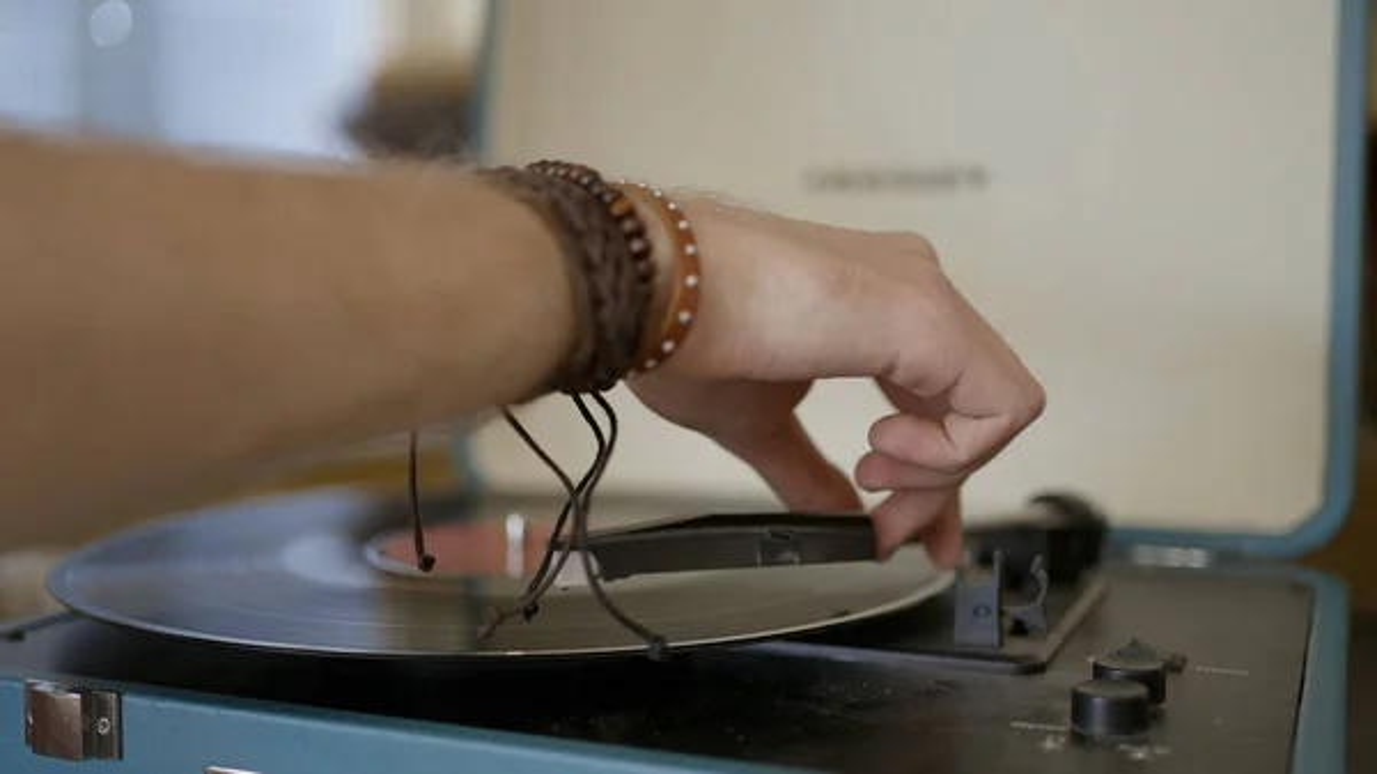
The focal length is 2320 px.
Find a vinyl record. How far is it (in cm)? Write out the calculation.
Pixel: (444, 614)
Opposite edges: (58, 573), (932, 593)
Size in the image = sqrt((932 - 58)^2 + (593 - 573)^2) = 874 px
Actual size: about 30.2 cm
Depth = focal length * actual size / size in the image = 2320 * 30.2 / 874 = 80.2 cm
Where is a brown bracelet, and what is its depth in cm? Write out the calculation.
Pixel: (593, 267)
Opposite edges: (565, 164), (620, 377)
Size in the image = sqrt((620 - 565)^2 + (377 - 164)^2) = 220 px
Actual size: about 6.3 cm
Depth = focal length * actual size / size in the image = 2320 * 6.3 / 220 = 66.4 cm
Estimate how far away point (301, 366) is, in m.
0.59
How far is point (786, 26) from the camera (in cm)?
110.9
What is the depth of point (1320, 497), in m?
1.00
